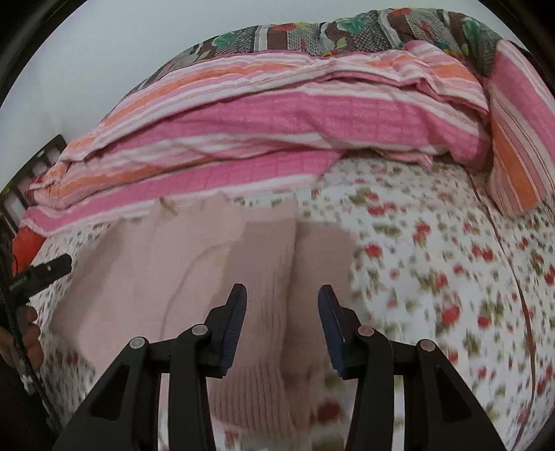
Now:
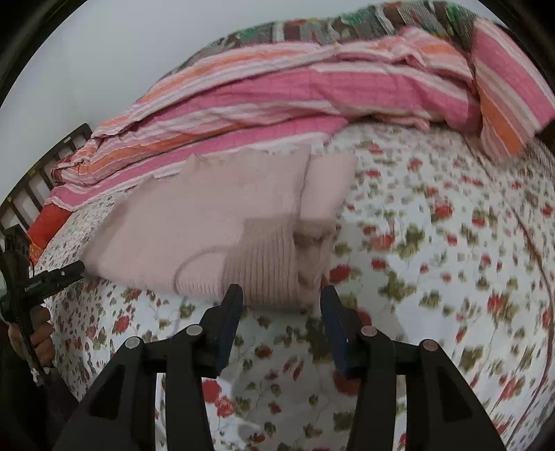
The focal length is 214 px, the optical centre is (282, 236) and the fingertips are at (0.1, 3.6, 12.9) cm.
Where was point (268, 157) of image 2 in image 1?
[244, 211]
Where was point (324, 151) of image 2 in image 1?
[312, 204]
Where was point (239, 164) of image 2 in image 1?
[210, 218]
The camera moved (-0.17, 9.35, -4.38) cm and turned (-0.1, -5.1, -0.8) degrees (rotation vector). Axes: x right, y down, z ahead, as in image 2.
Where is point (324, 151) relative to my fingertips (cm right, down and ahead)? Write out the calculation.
Match in image 1: (312, 204)
Lens distortion: too large to triangulate
Estimated depth ≈ 31.1 cm
Right of the camera ≈ 6.5 cm
Down from the camera ≈ -13.2 cm
From the fingertips = (right, down, depth) - fingertips = (6.5, -13.2, 31.1) - (0.1, 3.6, 12.9) = (6.4, -16.8, 18.2) cm
Would the fingertips close on that exact spot? no
